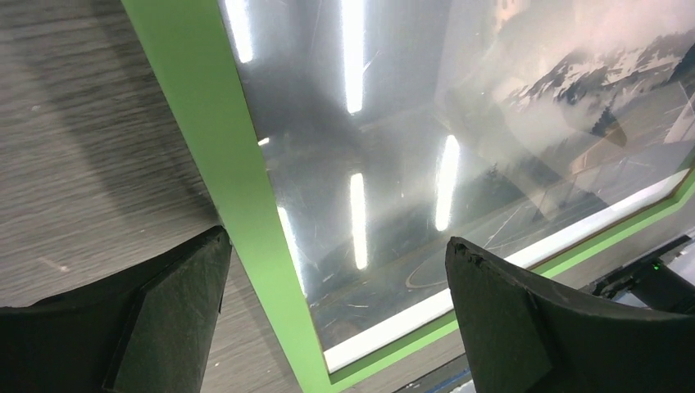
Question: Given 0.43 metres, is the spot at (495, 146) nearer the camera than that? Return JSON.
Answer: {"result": true}

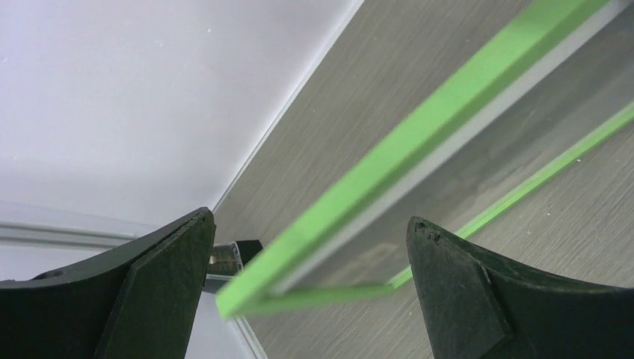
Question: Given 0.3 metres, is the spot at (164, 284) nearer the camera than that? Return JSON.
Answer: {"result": true}

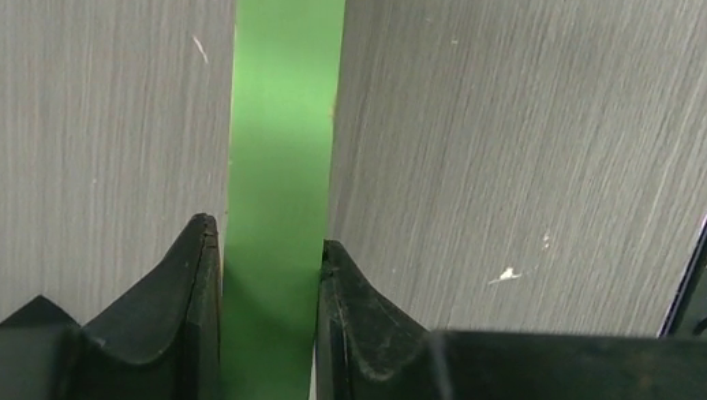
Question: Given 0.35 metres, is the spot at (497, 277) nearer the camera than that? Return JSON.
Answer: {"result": false}

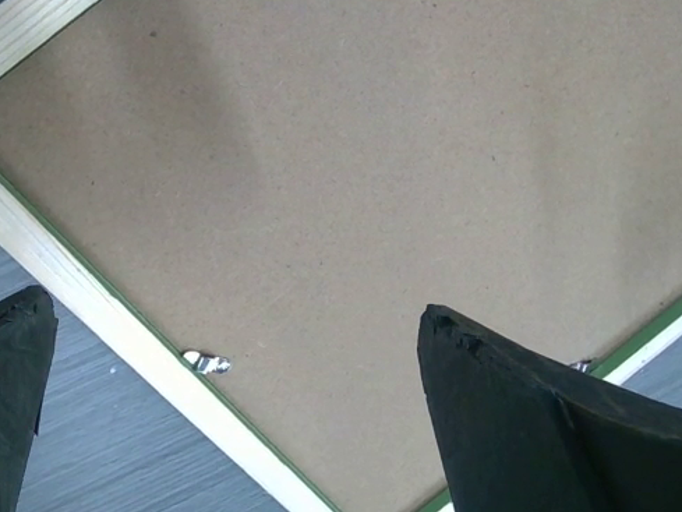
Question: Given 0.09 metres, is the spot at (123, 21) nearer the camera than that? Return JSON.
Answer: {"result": false}

